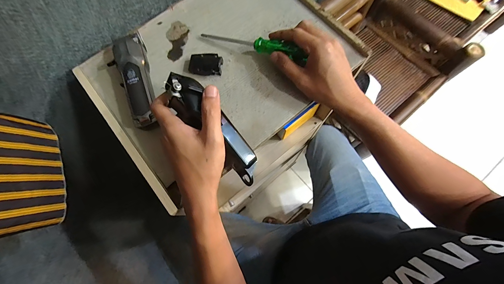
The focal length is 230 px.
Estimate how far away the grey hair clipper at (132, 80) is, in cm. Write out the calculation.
Edge pixels: (123, 36), (141, 129)
Actual size across the line of sight: about 14.5 cm
Size in pixels = sqrt((141 - 123)^2 + (129 - 36)^2) = 95 px
Distance = focal length * actual size / size in pixels = 230 * 14.5 / 95 = 35.1 cm
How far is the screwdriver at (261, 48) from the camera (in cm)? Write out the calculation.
Edge pixels: (201, 34), (305, 64)
Actual size across the line of sight: about 17.7 cm
Size in pixels = sqrt((305 - 201)^2 + (64 - 34)^2) = 108 px
Distance = focal length * actual size / size in pixels = 230 * 17.7 / 108 = 37.7 cm
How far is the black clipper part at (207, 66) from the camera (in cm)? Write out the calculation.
Edge pixels: (188, 64), (222, 64)
Actual size across the line of sight: about 5.6 cm
Size in pixels = 222 - 188 = 34 px
Distance = focal length * actual size / size in pixels = 230 * 5.6 / 34 = 37.9 cm
